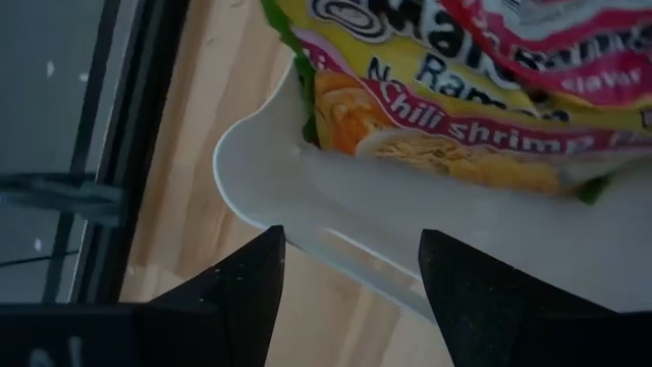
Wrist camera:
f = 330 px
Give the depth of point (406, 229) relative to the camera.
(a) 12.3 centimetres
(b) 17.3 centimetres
b
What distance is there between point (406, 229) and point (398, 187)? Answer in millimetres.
23 millimetres
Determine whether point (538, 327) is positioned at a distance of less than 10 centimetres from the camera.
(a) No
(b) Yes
b
